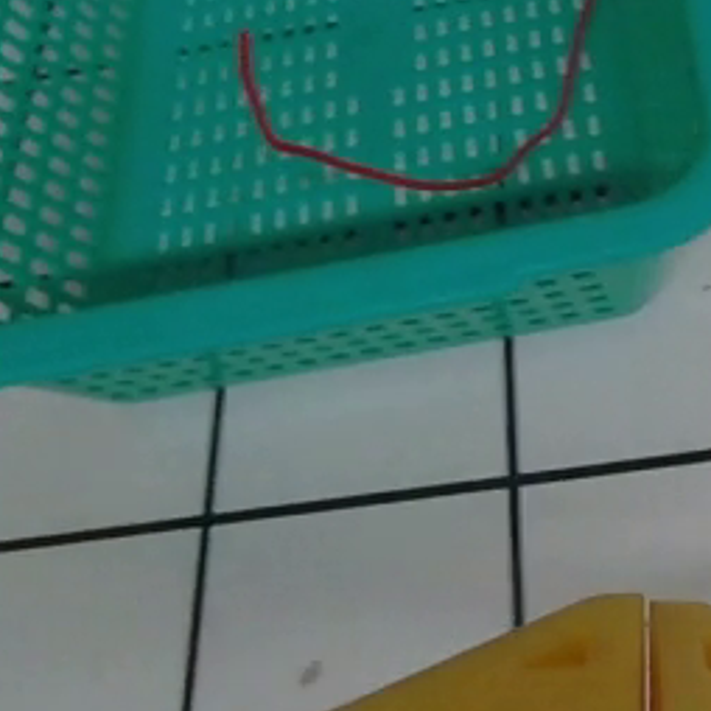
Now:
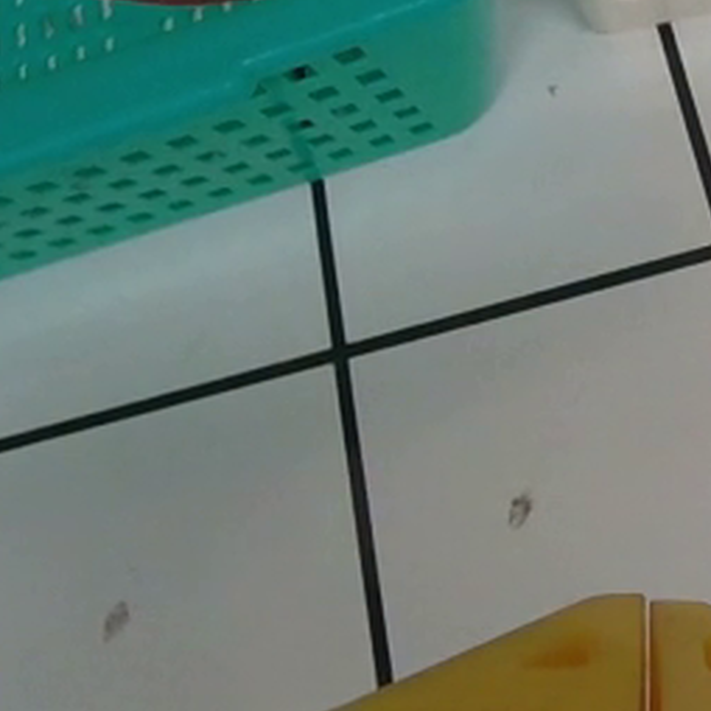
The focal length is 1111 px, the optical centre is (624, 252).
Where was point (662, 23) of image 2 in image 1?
out of view
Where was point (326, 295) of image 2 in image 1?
[506, 432]
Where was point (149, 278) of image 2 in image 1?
[365, 398]
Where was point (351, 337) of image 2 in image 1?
[523, 469]
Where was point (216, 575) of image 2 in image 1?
[395, 649]
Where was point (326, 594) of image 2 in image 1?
hidden
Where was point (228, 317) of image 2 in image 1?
[425, 439]
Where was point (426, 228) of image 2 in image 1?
[593, 387]
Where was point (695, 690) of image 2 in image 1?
on the gripper
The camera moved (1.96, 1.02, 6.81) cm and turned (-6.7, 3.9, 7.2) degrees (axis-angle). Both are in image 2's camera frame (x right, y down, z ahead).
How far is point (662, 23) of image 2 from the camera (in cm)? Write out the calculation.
Match in image 1: out of view, so can't triangulate
Depth: about 29.5 cm
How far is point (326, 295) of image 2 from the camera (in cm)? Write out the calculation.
Match in image 1: (506, 432)
Lens distortion: small
Without the rotation = (506, 432) rotated by (6.7, -3.9, -7.2) degrees = (446, 320)
Disparity in x = 446 - 326 = 120 px
Pixels from centre = 446 - 624 = -178 px
Depth = (focal length * move right - pixels from centre * move ahead) / disparity = (1111 * 1.96 - (-178) * 6.81) / 120 = (2177.56 - (-1212.18)) / 120 = 3389.74 / 120 = 28.2 cm
